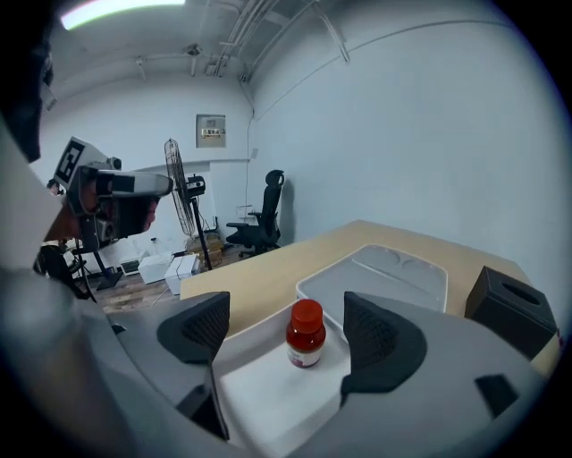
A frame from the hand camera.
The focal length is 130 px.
<question>If you stretched a string from point [224, 172] straight to the bottle near [305, 334], how long would it be? Tell me briefly.</question>
<answer>Close to 232.6 centimetres.</answer>
<question>How far into the scene is point [223, 153], counting from the camera? Tell me briefly.</question>
<answer>About 186.6 centimetres.</answer>
<question>Is the bottle near [305, 334] nearer to the camera than point [310, 267], or the other way round? Tell me briefly.</question>
<answer>It's the bottle near [305, 334].</answer>
